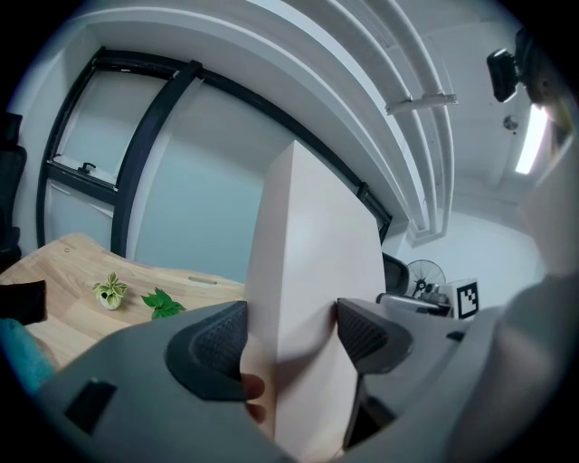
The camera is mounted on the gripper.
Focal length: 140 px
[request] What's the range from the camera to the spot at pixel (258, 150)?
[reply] approx. 80.6 cm
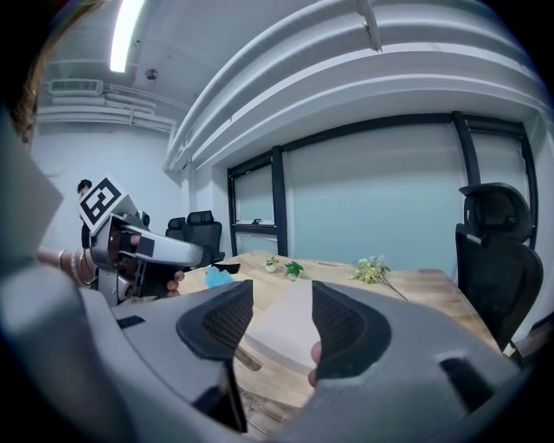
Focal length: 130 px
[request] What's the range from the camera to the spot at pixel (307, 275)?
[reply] approx. 65.3 cm
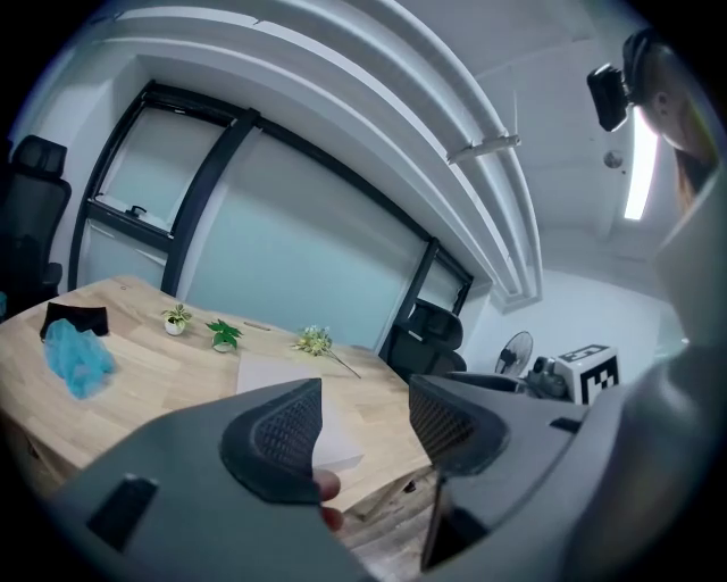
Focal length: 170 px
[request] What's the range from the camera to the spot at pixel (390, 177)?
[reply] approx. 93.2 cm
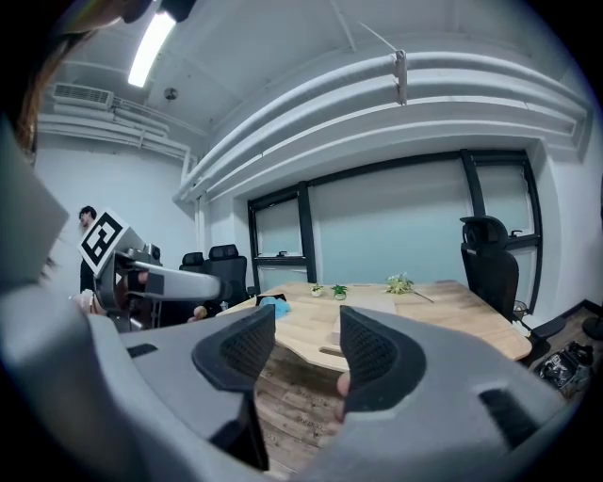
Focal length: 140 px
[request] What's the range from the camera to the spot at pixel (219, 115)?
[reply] approx. 168.1 cm
